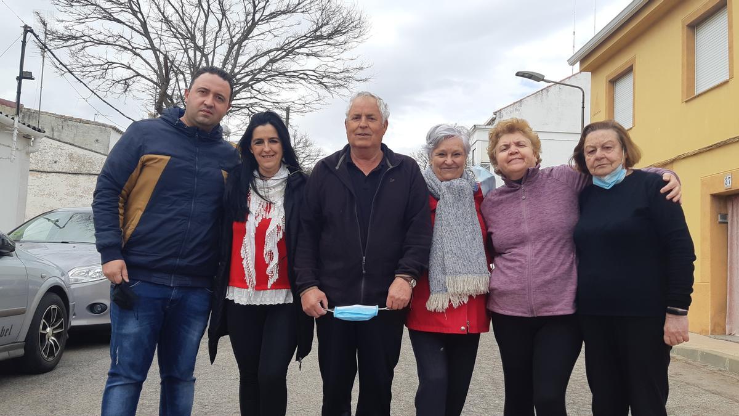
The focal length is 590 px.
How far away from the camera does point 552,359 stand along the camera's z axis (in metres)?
3.06

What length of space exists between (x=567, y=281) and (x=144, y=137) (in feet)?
7.95

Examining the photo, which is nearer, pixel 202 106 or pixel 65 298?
pixel 202 106

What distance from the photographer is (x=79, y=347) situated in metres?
7.07

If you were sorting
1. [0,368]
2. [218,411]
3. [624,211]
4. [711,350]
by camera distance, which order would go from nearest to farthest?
1. [624,211]
2. [218,411]
3. [0,368]
4. [711,350]

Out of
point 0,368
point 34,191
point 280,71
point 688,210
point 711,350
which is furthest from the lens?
point 34,191

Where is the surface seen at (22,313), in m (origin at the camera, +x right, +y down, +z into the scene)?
(-3.09, 0.94, 5.26)

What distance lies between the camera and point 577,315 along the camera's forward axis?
313cm

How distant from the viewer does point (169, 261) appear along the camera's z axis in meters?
3.24

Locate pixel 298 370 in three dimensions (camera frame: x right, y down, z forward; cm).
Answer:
(-74, 169, 613)

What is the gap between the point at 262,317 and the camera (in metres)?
3.36

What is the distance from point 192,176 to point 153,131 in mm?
336

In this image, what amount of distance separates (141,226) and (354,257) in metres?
1.18

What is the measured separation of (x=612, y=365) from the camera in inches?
120

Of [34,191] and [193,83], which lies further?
[34,191]

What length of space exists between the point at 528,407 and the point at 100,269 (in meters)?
5.46

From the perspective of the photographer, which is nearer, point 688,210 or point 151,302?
point 151,302

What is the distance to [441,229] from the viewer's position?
3.29 m

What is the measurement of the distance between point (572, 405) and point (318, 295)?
9.72 feet

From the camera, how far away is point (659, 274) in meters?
2.94

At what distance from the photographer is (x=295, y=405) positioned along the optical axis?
4.84 meters

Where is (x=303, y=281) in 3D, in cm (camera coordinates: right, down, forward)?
(-35, 39, 314)

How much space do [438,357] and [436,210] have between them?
2.67 feet
